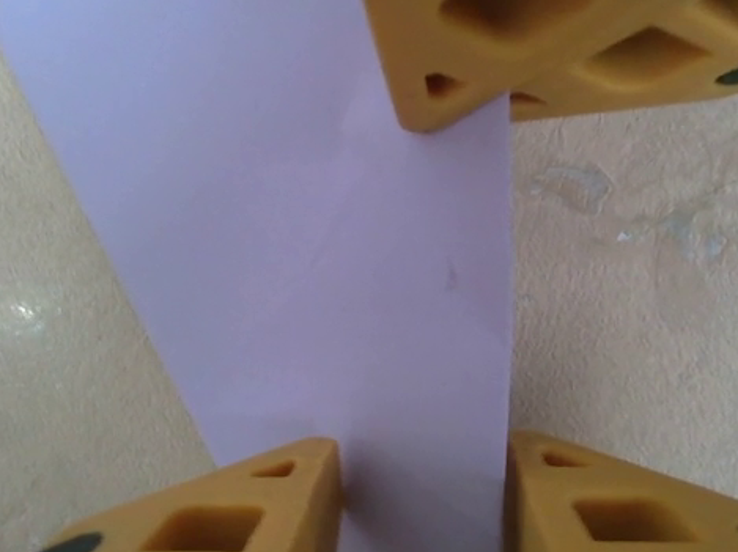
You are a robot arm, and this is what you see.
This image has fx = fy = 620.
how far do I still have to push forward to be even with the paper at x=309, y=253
2.6cm.
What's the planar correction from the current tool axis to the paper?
1.8cm to the left, 2.2cm up.
